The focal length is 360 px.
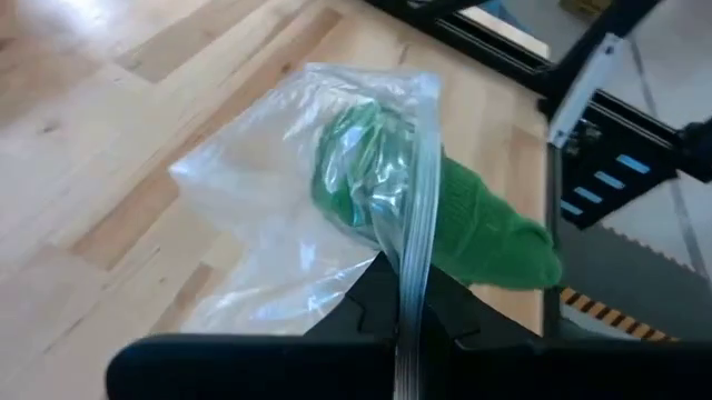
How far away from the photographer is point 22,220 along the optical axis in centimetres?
23.6

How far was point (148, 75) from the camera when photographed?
333 mm

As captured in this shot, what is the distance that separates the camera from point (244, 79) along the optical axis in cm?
36.9

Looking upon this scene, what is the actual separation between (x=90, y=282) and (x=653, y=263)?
6.564 feet

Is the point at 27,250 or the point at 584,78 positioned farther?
the point at 584,78

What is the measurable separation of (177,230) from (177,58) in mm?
194

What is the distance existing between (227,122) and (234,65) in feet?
0.28

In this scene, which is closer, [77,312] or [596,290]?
[77,312]

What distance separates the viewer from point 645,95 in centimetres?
242.8

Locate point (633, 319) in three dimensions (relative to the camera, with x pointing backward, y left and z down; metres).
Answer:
(-1.346, -1.040, 0.442)

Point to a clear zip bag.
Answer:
[288, 211]

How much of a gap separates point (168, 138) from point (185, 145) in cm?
1.5

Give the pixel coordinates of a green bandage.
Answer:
(367, 167)

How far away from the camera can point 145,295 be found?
235 millimetres

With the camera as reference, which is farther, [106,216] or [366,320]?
[106,216]

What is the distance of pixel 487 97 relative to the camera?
502mm

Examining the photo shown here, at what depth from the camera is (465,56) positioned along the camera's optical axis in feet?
1.79

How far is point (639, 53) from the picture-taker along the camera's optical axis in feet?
9.08

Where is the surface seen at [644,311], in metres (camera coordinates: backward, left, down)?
(-1.385, -1.114, 0.424)
